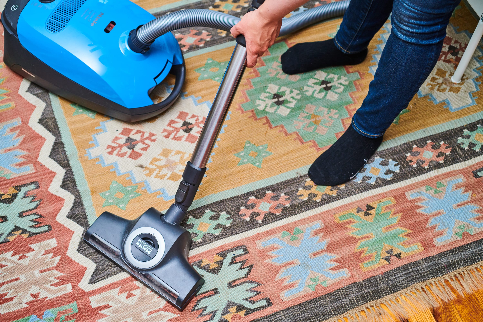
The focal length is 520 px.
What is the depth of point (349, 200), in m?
1.242
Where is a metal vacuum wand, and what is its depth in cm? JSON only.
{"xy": [207, 134], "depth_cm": 108.7}
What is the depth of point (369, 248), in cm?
118.0
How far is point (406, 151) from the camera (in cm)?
130.6
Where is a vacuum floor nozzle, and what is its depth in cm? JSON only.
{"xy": [149, 252], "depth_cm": 109.1}
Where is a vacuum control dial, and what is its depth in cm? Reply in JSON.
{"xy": [144, 247], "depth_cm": 109.5}
